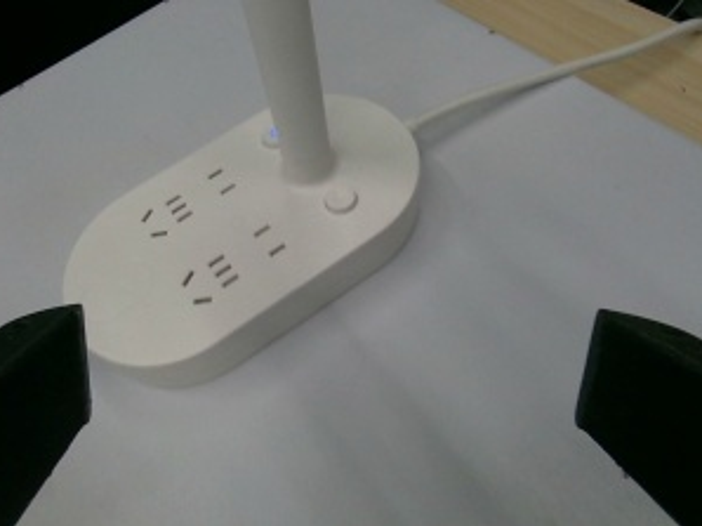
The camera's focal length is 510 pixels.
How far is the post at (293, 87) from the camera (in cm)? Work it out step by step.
Real size ≈ 2.1 cm
Endpoints: (266, 94), (319, 81)
Apparent size = √((319 - 266)² + (94 - 81)²) = 55 px
Depth = focal length × real size / apparent size = 510 × 2.1 / 55 = 19.5 cm
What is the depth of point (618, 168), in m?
0.25
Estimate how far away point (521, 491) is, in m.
0.19
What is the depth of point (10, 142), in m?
0.35
